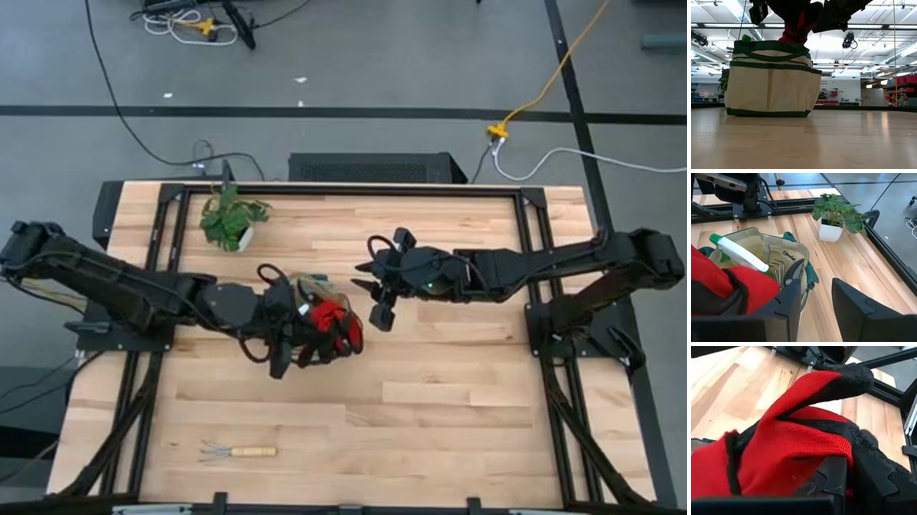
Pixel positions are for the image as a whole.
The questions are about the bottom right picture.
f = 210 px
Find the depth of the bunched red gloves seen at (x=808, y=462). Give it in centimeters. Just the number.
10.7
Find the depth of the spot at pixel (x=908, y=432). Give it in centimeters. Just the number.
56.6
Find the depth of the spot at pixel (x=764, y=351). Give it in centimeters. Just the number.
57.5
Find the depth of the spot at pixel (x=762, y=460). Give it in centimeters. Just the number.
12.3
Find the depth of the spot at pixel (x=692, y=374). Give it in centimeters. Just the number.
44.1
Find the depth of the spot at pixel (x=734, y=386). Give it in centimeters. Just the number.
45.8
